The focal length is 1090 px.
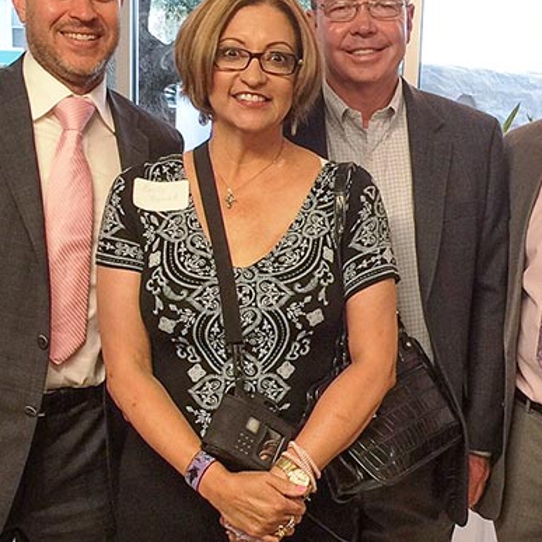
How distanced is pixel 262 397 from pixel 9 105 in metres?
0.72

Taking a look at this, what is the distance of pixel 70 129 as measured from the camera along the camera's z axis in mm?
1984

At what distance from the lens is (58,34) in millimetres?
1957

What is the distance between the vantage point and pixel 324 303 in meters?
1.71

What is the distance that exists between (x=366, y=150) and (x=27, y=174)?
0.66m

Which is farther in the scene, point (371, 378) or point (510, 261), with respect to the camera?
point (510, 261)

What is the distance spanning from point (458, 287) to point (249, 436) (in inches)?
24.9

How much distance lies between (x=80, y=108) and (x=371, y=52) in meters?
0.56

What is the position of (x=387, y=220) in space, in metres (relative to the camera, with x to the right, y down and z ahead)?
(0.20, -0.09, 1.90)

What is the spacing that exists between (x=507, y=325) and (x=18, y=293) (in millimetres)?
916

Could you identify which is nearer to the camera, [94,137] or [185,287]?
[185,287]

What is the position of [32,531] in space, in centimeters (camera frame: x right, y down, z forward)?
(-44, 48, 200)

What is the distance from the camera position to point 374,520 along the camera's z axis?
2.07 m

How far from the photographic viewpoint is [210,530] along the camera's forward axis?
1.71 metres

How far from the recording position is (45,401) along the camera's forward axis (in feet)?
6.42

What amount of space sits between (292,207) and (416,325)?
0.46m

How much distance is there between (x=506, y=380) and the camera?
2.09m

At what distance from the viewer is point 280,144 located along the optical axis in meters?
1.82

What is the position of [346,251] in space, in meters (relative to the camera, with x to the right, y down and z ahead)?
(0.12, -0.03, 1.74)

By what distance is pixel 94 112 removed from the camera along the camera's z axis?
204cm
